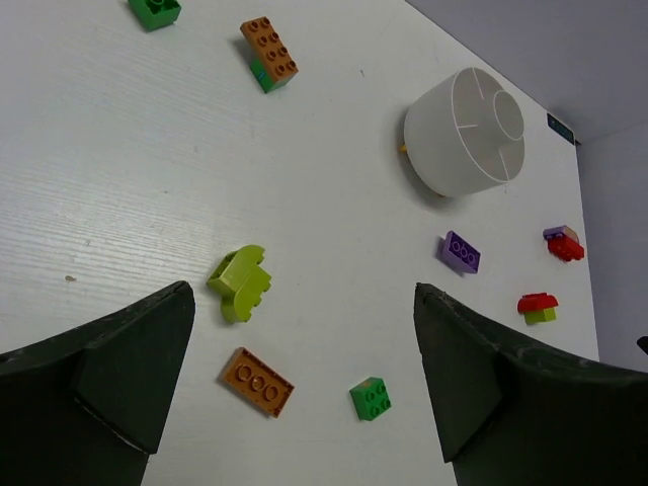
From this vantage point, how far off is the point at (105,98)? Measure in inches. Digits only.
12.9

Please estimate how far the point at (208,26) lies from the yellow-green brick located at (239,282). Measure in inches. Digits only.
10.3

How much farther from the viewer is the point at (277,27) than the yellow-green brick located at (239,282)? Measure in inches. Digits only.
4.5

Please tell me the depth of the point at (633,281) as seen from the camera. Measure in inches. Digits only.
29.6

How far into the scene is the point at (635,327), counting from the camera? Measure in inches. Digits only.
28.8

From where this photo was taken, how far away is the point at (208,26)? Measure in inches. Digits only.
15.6

Between the point at (277,27) and the point at (635,327), what's the distance? Measure in inches. Digits only.
31.6

